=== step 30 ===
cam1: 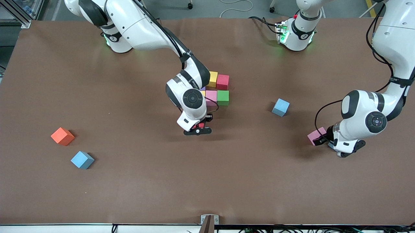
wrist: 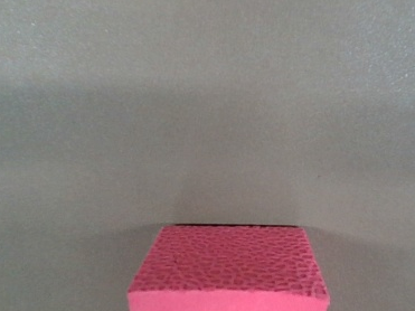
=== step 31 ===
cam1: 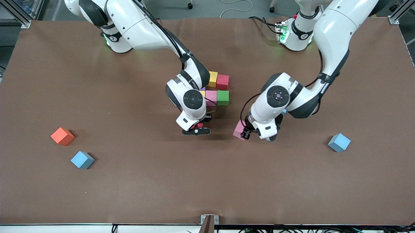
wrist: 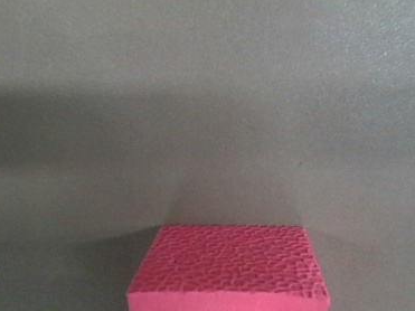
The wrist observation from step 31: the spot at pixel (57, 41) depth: 175 millimeters
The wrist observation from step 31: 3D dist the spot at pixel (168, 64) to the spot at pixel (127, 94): 20 millimeters
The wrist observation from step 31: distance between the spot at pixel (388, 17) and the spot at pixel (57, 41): 128 millimeters
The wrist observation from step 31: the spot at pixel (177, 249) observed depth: 150 millimeters
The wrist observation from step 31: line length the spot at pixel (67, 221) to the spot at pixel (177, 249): 61 millimeters
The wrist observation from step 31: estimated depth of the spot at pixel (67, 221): 187 millimeters
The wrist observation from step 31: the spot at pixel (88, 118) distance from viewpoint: 179 millimeters
